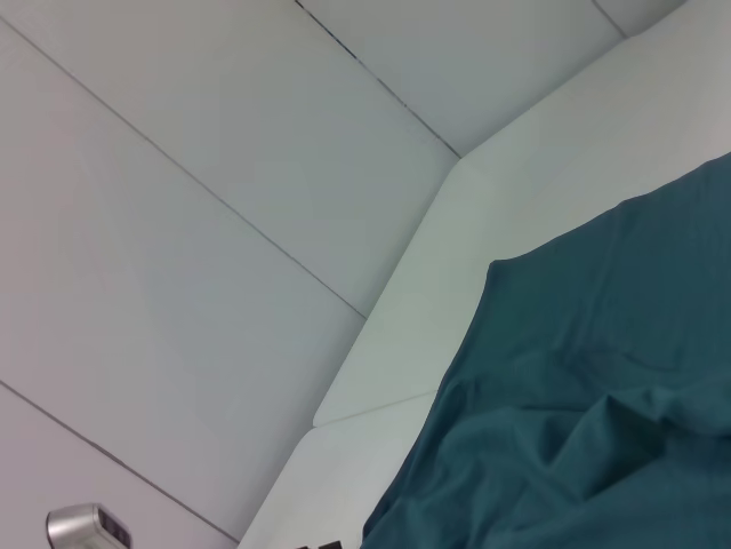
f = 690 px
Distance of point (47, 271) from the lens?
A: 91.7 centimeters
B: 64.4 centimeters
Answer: A
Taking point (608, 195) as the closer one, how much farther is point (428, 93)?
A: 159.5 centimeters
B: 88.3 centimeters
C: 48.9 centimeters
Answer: C
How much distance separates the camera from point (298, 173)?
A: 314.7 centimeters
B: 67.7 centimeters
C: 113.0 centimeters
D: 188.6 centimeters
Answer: C
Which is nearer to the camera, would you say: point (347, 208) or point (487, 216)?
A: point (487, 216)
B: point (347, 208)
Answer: A
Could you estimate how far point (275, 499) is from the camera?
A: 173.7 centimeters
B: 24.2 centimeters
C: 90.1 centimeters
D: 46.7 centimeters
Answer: C
